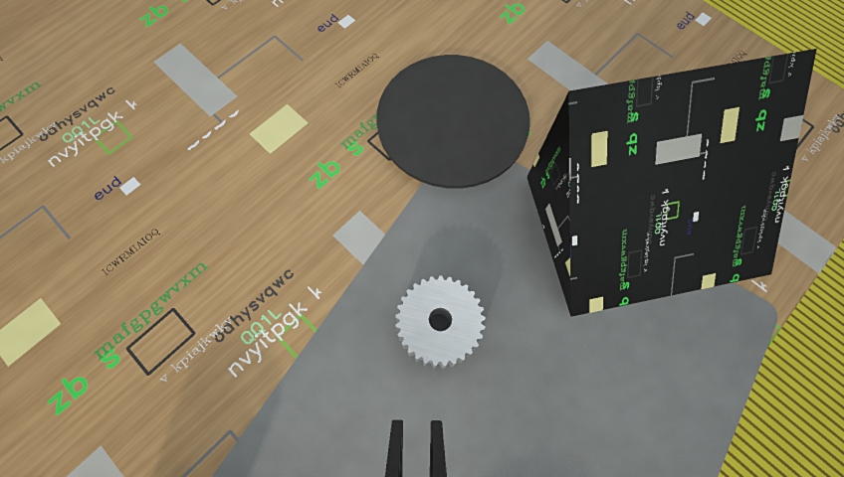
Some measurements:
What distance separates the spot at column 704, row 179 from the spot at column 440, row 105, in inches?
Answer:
about 6.5 inches
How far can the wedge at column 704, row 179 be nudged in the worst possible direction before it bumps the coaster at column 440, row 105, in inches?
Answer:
about 0.5 inches
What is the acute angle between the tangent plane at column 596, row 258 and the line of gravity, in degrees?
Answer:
about 46 degrees
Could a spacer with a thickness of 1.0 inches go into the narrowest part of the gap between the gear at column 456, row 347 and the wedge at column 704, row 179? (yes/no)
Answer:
yes
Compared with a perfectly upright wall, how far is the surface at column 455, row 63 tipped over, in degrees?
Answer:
about 90 degrees
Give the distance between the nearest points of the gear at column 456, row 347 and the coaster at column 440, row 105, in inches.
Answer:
about 2.5 inches
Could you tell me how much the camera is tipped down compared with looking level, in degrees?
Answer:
about 71 degrees
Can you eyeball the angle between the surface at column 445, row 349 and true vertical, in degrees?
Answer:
about 90 degrees
